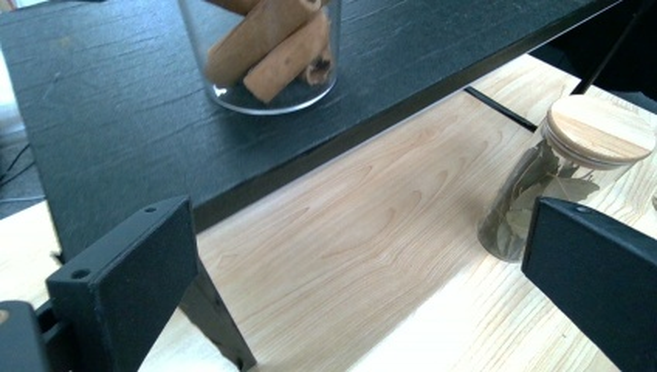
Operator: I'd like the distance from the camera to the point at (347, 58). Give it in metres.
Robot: 0.174 m
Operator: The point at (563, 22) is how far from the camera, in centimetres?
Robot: 20.9 cm
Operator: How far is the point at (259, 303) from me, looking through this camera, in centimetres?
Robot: 31.9 cm
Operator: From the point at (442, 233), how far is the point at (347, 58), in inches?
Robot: 10.0 in
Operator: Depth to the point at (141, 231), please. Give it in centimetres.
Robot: 7.0 cm
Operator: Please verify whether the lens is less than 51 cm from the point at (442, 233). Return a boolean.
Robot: true
